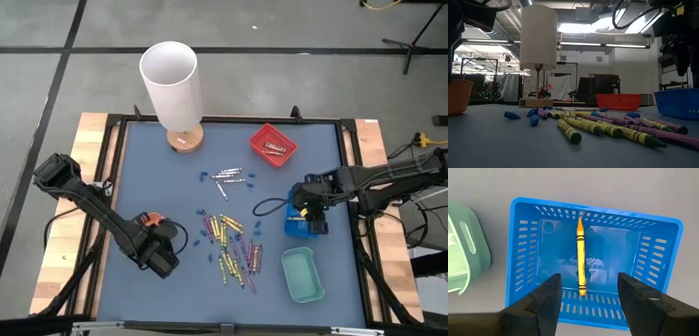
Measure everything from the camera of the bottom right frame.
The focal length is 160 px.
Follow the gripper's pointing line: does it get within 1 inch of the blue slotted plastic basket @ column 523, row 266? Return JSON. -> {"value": false}
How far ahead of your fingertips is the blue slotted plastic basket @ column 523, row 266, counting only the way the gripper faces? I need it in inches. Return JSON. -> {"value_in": 2.3}
